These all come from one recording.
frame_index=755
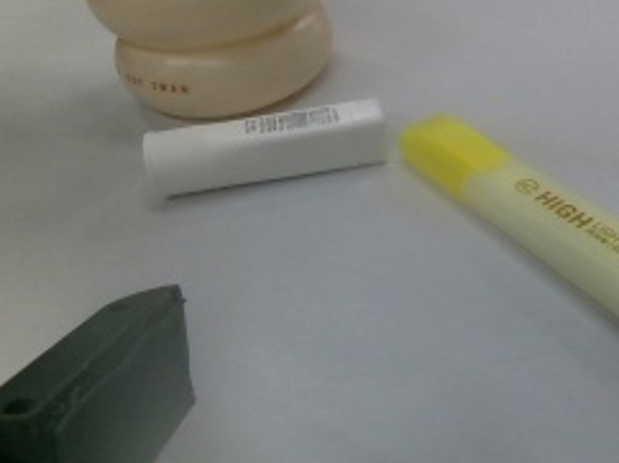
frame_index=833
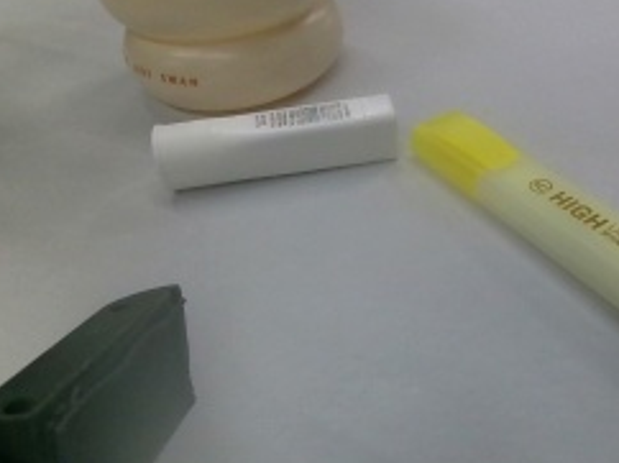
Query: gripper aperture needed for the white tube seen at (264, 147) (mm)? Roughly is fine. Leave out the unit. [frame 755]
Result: 23
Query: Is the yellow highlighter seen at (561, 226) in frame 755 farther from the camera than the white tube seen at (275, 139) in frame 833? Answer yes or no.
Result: no
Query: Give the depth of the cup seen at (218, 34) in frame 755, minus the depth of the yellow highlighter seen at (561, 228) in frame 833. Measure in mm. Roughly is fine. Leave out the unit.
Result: 57
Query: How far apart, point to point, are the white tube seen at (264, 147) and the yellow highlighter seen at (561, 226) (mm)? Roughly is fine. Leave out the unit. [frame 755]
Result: 107
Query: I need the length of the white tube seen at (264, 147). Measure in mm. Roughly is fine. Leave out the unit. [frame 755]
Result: 87
